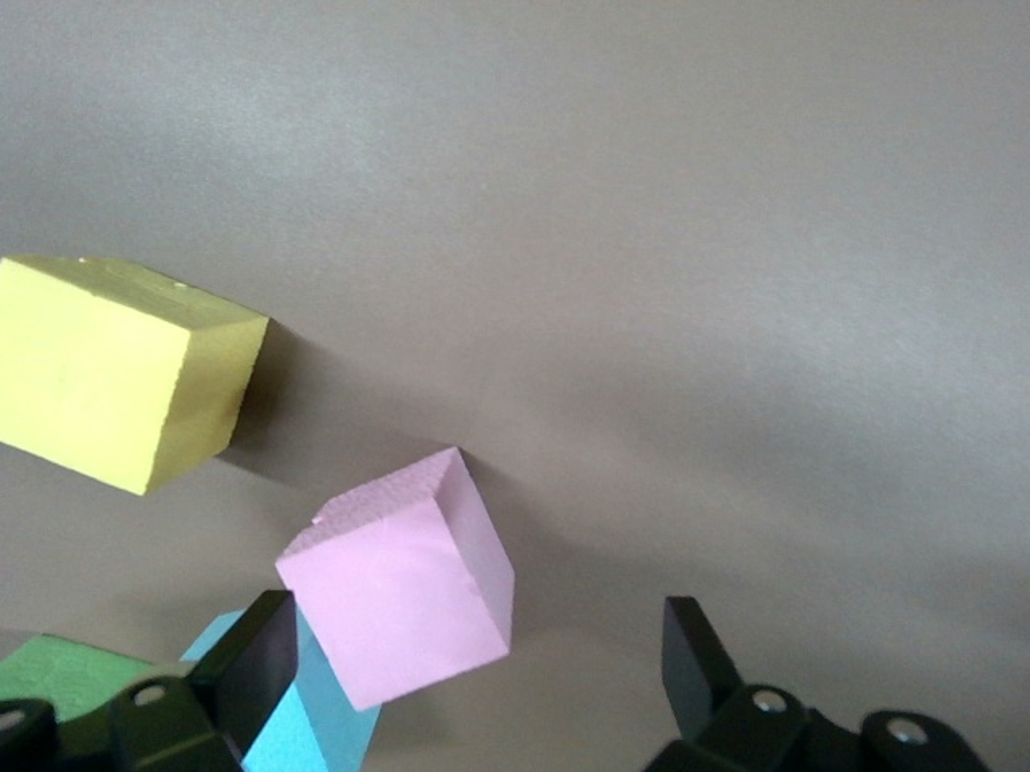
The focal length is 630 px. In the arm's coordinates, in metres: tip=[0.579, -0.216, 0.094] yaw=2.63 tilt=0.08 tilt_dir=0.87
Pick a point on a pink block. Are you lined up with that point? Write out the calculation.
Pink block: at (401, 581)
Where the gripper would land: (499, 501)
Error right in the image ~ -0.029 m
Error up in the image ~ -0.006 m
Image right, in the arm's axes = (cos(yaw), sin(yaw)) = (cos(2.63), sin(2.63)) = (-0.872, 0.490)
Image up, in the arm's axes = (-sin(yaw), cos(yaw)) = (-0.490, -0.872)
Move = error right * image right + error up * image up = -0.029 * (-0.872, 0.490) + (-0.006) * (-0.490, -0.872) = (0.028, -0.009) m
Target = tip + move = (0.579, -0.216) + (0.028, -0.009) = (0.607, -0.225) m
Distance to move = sqrt(0.028**2 + (-0.009)**2) = 0.029 m
Lined up (within 0.02 m)? 0.029 >= 0.02, so no
